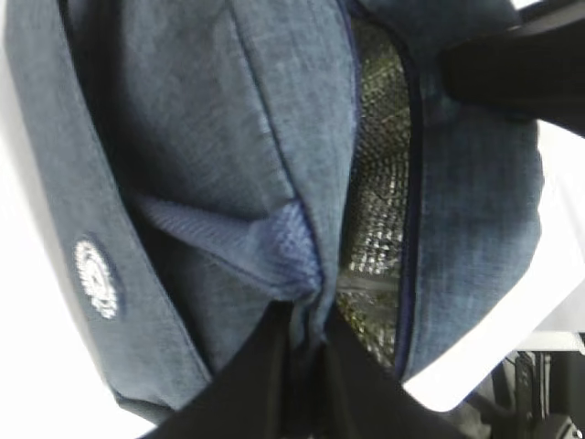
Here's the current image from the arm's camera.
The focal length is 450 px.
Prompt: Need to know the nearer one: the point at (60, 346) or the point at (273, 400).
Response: The point at (273, 400).

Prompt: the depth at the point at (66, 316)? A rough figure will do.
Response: 0.23m.

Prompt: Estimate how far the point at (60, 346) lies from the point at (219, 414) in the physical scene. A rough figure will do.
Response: 0.19m.

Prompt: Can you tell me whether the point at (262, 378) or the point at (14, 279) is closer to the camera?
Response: The point at (262, 378).

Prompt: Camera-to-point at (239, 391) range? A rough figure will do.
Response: 0.07m.

